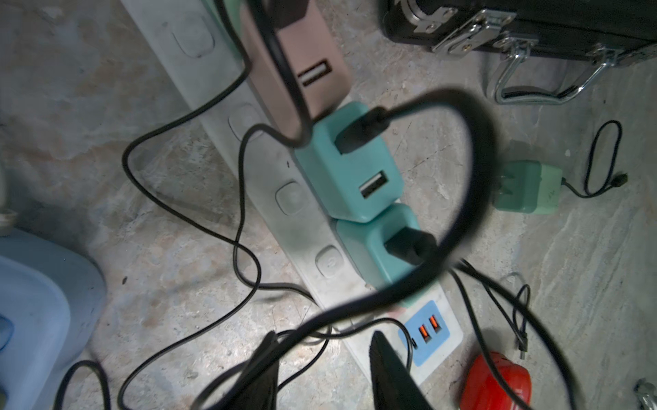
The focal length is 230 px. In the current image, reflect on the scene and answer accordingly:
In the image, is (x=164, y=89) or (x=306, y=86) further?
(x=164, y=89)

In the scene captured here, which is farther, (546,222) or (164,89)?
(546,222)

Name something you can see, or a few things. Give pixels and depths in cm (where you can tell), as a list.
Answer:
- black cable (473,184)
- teal adapter (349,167): 8.6 cm

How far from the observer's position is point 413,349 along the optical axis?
0.529 feet

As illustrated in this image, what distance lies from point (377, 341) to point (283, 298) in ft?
0.304

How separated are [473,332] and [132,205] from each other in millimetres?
289

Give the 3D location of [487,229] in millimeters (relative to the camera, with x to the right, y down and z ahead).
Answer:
(150, 18, 212)

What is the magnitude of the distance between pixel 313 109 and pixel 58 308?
140mm

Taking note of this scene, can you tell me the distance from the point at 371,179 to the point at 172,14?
114 millimetres

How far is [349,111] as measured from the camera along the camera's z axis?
0.084m

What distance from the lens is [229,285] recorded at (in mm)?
150

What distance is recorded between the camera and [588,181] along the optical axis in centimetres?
24.5

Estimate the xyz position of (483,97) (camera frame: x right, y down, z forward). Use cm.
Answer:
(13.8, -9.0, 19.8)

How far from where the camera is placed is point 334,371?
0.582ft

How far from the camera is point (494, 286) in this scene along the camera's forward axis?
22.0 centimetres

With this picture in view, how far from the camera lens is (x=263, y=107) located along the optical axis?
116 mm

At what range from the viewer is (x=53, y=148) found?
11.9 centimetres

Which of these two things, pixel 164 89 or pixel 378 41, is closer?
pixel 164 89
